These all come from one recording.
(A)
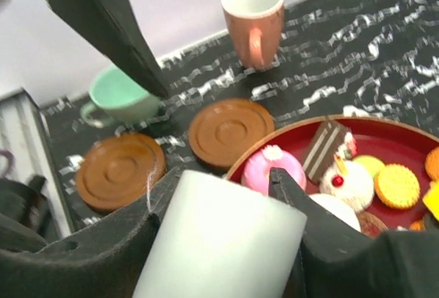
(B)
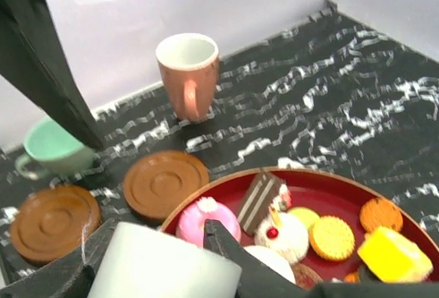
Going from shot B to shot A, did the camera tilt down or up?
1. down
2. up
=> 1
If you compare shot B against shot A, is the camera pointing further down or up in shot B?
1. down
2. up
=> 2
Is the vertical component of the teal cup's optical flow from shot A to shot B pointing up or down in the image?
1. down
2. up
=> 1
